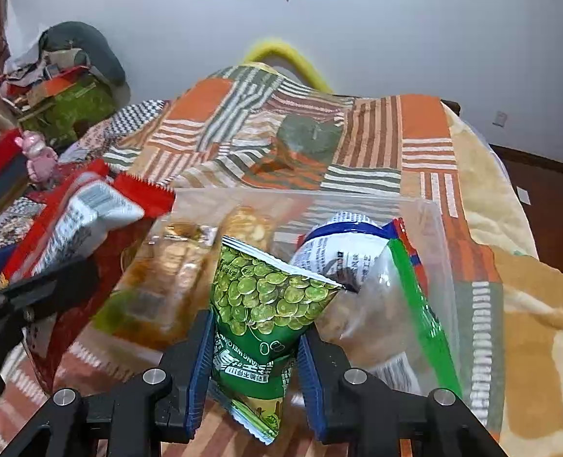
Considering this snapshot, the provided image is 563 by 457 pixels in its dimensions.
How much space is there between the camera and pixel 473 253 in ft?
0.793

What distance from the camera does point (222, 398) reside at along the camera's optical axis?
0.102 metres

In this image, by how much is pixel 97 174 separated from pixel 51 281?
0.066 metres

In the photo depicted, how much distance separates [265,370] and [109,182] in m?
0.112

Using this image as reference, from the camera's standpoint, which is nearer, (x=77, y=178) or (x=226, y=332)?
(x=226, y=332)

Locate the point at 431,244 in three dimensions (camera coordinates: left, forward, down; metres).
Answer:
(-0.104, 0.189, 0.009)

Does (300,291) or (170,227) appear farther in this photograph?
(170,227)

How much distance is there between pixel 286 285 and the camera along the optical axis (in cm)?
10.6

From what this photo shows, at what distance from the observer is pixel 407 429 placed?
0.062 meters

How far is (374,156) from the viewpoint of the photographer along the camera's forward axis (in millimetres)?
511

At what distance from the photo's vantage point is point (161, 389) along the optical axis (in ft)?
0.220

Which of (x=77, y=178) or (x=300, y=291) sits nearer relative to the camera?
(x=300, y=291)

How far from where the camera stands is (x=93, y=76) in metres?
1.305

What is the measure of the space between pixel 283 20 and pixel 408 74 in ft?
2.167

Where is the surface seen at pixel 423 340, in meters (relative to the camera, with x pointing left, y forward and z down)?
(-0.058, 0.104, 0.043)

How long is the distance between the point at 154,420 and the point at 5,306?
0.067 m

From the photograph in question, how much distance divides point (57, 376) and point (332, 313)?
10.13 inches

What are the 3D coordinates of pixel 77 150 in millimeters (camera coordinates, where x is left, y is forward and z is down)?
(779, 942, -321)

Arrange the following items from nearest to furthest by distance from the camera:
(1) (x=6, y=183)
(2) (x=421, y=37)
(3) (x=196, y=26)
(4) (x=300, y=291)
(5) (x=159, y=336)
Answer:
(4) (x=300, y=291) < (5) (x=159, y=336) < (1) (x=6, y=183) < (2) (x=421, y=37) < (3) (x=196, y=26)

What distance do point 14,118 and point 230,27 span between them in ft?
4.292

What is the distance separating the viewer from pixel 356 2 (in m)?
1.072

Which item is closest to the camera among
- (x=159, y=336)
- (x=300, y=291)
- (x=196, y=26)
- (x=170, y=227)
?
(x=300, y=291)

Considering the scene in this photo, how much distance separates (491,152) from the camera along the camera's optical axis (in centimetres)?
45.3
